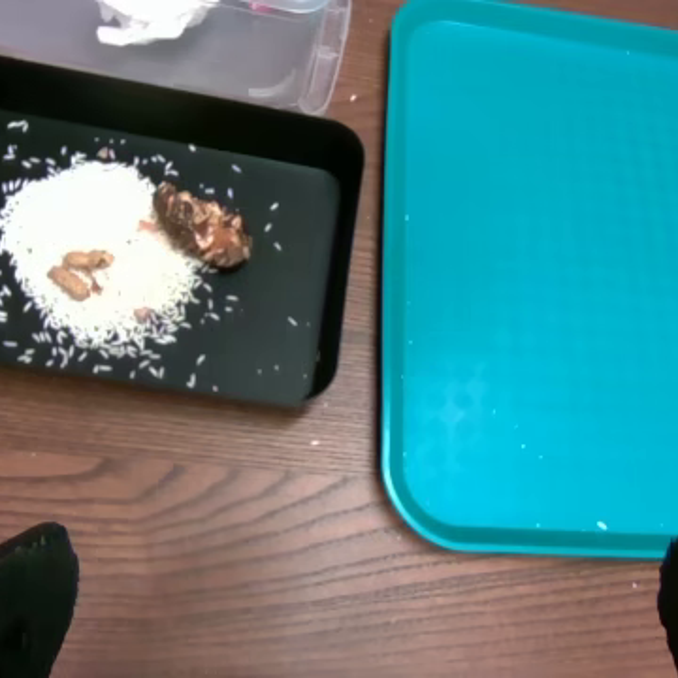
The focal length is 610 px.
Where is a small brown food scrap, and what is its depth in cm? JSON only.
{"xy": [204, 226], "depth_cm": 36.5}
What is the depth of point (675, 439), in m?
0.39
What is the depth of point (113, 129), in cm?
39.7
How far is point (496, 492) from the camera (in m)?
0.36
